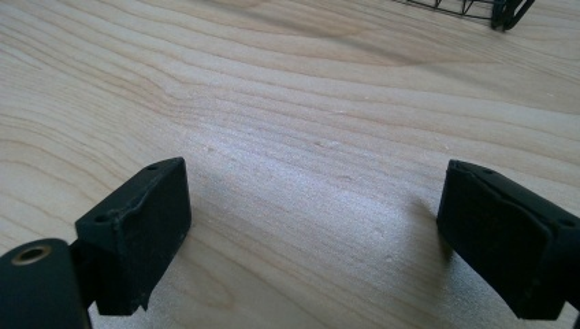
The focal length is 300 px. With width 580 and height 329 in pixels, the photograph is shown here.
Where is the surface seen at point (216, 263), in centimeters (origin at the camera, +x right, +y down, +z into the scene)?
(-2.3, 3.1, 9.3)

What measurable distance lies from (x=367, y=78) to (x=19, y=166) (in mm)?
139

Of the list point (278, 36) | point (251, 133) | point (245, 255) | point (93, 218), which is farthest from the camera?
point (278, 36)

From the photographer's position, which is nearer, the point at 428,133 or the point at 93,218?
the point at 93,218

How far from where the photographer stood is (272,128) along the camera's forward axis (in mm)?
116

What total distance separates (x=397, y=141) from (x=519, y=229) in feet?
0.187

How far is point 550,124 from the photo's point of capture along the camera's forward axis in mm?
117

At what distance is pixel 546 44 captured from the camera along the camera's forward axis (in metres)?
0.137

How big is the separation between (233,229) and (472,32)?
0.142m

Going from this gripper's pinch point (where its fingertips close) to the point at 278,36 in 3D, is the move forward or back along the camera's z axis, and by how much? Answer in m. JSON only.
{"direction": "forward", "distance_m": 0.026}

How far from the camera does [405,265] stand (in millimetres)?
94

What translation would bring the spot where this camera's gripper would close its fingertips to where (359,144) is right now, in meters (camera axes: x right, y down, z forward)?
(0.018, -0.016, 0.000)

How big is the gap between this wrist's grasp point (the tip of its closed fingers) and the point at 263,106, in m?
0.038

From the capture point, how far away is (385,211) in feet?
0.332

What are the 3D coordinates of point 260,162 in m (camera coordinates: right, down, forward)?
(-0.010, -0.001, 0.109)

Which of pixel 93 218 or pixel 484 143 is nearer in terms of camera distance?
pixel 93 218

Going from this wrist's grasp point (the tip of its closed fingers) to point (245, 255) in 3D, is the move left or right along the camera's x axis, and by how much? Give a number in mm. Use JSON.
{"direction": "left", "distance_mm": 23}

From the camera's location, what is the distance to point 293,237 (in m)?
0.097

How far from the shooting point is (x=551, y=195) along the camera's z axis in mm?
104

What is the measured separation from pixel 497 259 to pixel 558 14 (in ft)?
0.494

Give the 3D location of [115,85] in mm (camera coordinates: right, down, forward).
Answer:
(-73, -34, 125)

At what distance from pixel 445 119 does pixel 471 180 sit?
0.165 feet

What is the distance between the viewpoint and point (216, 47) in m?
0.135

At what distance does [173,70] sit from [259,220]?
78 millimetres

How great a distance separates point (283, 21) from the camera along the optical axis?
0.143 meters

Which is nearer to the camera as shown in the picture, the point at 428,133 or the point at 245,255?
the point at 245,255

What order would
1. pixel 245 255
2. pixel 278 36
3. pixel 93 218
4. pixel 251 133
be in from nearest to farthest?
pixel 93 218 < pixel 245 255 < pixel 251 133 < pixel 278 36
